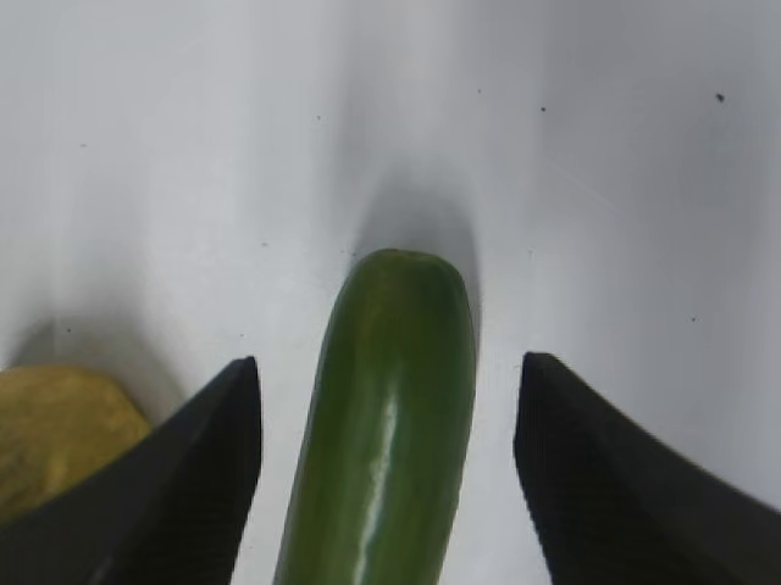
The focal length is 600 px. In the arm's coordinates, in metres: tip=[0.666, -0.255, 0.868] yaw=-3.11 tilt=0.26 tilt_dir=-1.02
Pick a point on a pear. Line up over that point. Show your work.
Pear: pixel (56, 434)
Where the gripper would land: (400, 349)
Error right in the picture ~ -0.091 m
Error up in the picture ~ -0.024 m
Picture right, in the arm's axes = (cos(yaw), sin(yaw)) = (cos(-3.11), sin(-3.11)) = (-1.000, -0.032)
Picture up, in the arm's axes = (-sin(yaw), cos(yaw)) = (0.032, -1.000)
Move = error right * picture right + error up * picture up = -0.091 * (-1.000, -0.032) + (-0.024) * (0.032, -1.000) = (0.090, 0.027) m
Target = tip + move = (0.666, -0.255) + (0.090, 0.027) = (0.756, -0.228) m
Length of the move = sqrt(0.090**2 + 0.027**2) = 0.094 m
Already lined up (within 0.02 m)? 0.094 >= 0.02, so no
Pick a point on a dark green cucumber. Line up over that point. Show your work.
Dark green cucumber: pixel (388, 425)
Where the gripper would land: (400, 349)
Error right in the picture ~ -0.003 m
Error up in the picture ~ -0.020 m
Picture right, in the arm's axes = (cos(yaw), sin(yaw)) = (cos(-3.11), sin(-3.11)) = (-1.000, -0.032)
Picture up, in the arm's axes = (-sin(yaw), cos(yaw)) = (0.032, -1.000)
Move = error right * picture right + error up * picture up = -0.003 * (-1.000, -0.032) + (-0.020) * (0.032, -1.000) = (0.002, 0.020) m
Target = tip + move = (0.666, -0.255) + (0.002, 0.020) = (0.668, -0.235) m
Length of the move = sqrt(0.002**2 + 0.020**2) = 0.02010 m
Already lined up (within 0.02 m)? 0.02010 >= 0.02, so no
